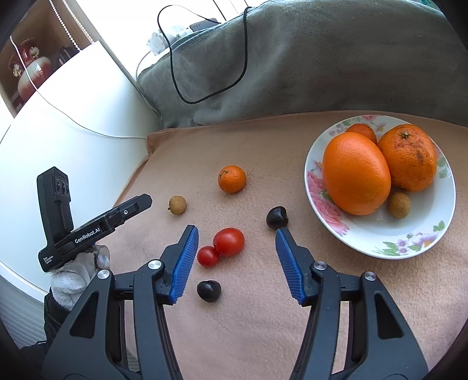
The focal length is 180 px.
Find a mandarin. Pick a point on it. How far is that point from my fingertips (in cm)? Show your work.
Where the fingertips would meet: at (236, 234), depth ≈ 12.9 cm
Mandarin: at (232, 179), depth ≈ 22.7 cm
Ahead = object depth − fingertip depth = 22.7 − 12.9 = 9.8 cm
Right of the fingertips ≈ -0.5 cm
Down from the fingertips ≈ -4.3 cm
Straight-line distance = √(ahead² + right² + down²) = √(9.8² + (-0.5)² + (-4.3)²) = 10.7 cm
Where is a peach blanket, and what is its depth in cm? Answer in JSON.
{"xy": [263, 321], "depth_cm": 12.5}
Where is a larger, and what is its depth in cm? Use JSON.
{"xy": [229, 242], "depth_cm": 17.5}
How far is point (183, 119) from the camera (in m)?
0.422
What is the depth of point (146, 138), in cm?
44.3
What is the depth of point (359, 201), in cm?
11.8
